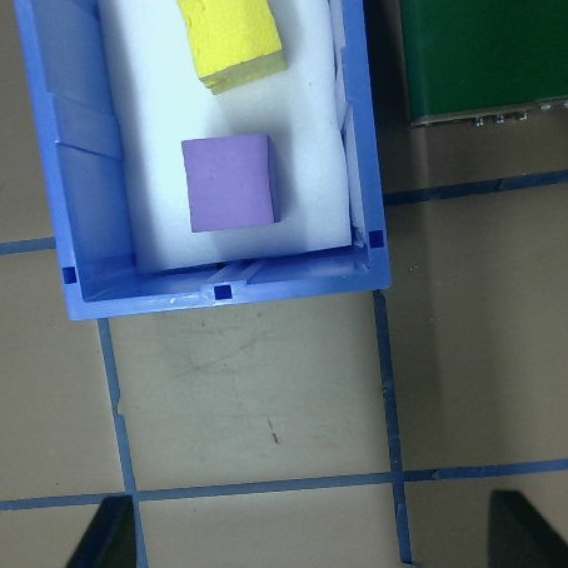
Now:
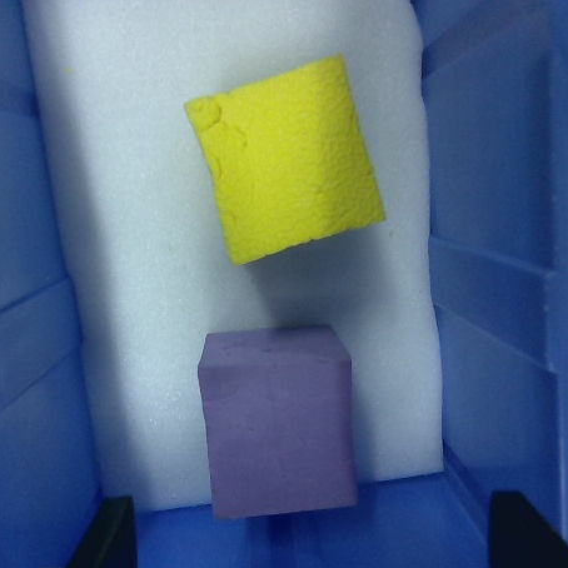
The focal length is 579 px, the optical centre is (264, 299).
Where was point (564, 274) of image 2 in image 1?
[355, 50]
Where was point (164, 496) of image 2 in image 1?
[173, 260]
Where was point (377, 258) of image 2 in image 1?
[302, 101]
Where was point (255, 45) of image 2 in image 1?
out of view
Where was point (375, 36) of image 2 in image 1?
out of view
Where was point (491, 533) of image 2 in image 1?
on the gripper
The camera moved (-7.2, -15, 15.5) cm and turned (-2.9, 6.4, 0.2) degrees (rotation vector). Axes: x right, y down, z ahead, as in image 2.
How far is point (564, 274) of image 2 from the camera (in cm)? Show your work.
Same point in image 1: (355, 50)
Lens distortion: small
With the camera's turn undone = (355, 50) rotated by (2.9, -6.4, -0.2) degrees = (290, 17)
Shift in x = 290 - 564 = -274 px
Pixels from centre = 290 - 264 = 26 px
Depth = (focal length × move right - pixels from centre × move ahead) / shift = (579 × (-7.2) - 26 × 15.5) / (-274) = (-4168.8 - 403) / (-274) = -4571.8 / (-274) = 16.7 cm
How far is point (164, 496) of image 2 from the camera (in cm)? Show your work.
Same point in image 1: (173, 260)
Lens distortion: small
With the camera's turn undone = (173, 260) rotated by (2.9, -6.4, -0.2) degrees = (104, 230)
Shift in y = 230 - 496 = -266 px
Pixels from centre = 230 - 299 = -69 px
Depth = (focal length × move down - pixels from centre × move ahead) / shift = (579 × (-15) - (-69) × 15.5) / (-266) = (-8685 - (-1069.5)) / (-266) = -7615.5 / (-266) = 28.6 cm
